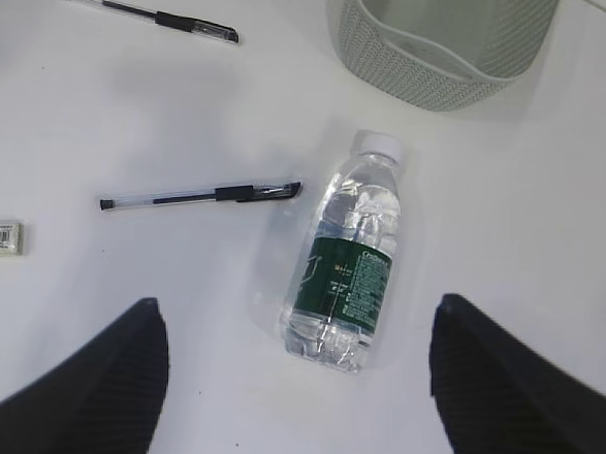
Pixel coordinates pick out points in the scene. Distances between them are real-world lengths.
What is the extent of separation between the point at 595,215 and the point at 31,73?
48.9 cm

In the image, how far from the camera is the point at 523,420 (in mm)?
78

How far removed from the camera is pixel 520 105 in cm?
47.2

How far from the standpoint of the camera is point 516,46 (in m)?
0.415

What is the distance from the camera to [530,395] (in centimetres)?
7.8

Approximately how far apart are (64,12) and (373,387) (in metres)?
0.380

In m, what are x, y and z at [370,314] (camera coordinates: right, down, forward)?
(0.045, 0.058, 0.343)

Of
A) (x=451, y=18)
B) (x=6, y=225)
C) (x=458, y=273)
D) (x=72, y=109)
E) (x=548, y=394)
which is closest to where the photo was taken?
(x=548, y=394)

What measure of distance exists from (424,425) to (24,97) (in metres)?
0.389

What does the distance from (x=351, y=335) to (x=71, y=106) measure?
10.62 inches

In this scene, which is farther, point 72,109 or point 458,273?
point 458,273

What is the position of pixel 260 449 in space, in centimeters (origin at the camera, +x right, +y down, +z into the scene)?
(-3.0, 15.5, 36.4)

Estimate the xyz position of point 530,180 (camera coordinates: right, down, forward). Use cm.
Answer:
(20.4, -4.2, 45.6)

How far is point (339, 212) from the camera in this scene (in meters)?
0.369

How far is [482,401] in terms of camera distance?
0.094 metres

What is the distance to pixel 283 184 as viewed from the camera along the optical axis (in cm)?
40.7

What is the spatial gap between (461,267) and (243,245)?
0.182m

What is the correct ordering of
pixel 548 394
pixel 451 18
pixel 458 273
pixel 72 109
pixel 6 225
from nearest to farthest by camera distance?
pixel 548 394, pixel 6 225, pixel 72 109, pixel 458 273, pixel 451 18

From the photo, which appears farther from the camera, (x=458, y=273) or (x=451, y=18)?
(x=451, y=18)

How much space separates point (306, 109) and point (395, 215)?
0.125 m

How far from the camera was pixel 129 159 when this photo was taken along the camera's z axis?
1.269 feet

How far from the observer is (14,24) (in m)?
0.391

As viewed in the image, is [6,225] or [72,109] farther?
[72,109]
